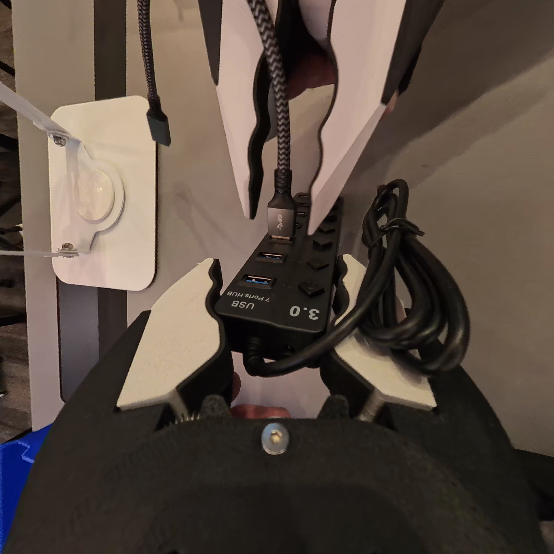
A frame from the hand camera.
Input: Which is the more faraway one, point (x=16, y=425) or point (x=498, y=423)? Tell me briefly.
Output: Point (x=16, y=425), by depth.
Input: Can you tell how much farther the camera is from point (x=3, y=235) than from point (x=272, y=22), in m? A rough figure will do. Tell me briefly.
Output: Roughly 1.34 m.
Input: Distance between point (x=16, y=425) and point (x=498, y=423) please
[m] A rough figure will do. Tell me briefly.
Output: Roughly 2.61 m.
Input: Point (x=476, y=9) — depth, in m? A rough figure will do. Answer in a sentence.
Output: It's roughly 0.19 m from the lens.
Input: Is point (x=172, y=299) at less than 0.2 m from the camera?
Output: Yes.
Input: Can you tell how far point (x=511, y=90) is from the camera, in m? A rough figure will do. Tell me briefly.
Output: About 0.19 m from the camera.
